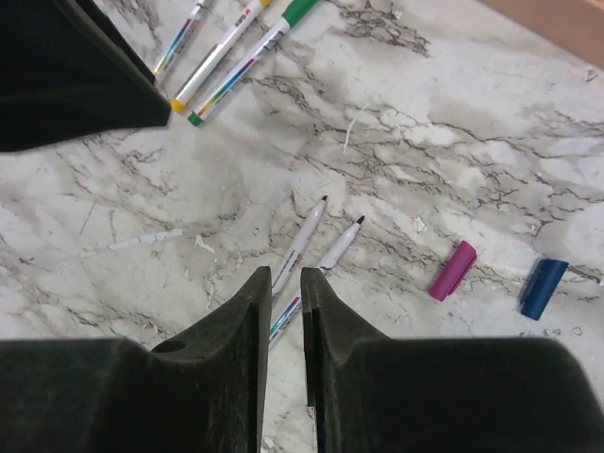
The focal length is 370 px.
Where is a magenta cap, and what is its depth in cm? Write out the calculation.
Pixel: (462, 260)
Opposite edges: (436, 298), (471, 246)
Size in the image = √((471 − 436)² + (298 − 246)²) = 63 px
Actual size ≈ 4.0 cm
Depth = focal length × actual size / size in the image = 370 × 4.0 / 63 = 23.5 cm
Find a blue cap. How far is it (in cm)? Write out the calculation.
Pixel: (548, 273)
Opposite edges: (526, 315), (555, 260)
Size in the image = √((555 − 526)² + (315 − 260)²) = 62 px
Actual size ≈ 3.9 cm
Depth = focal length × actual size / size in the image = 370 × 3.9 / 62 = 23.3 cm
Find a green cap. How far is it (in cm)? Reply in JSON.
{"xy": [294, 18], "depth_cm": 26.1}
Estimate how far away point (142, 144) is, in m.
0.29
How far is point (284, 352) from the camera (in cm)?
26.8
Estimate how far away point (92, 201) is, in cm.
29.4
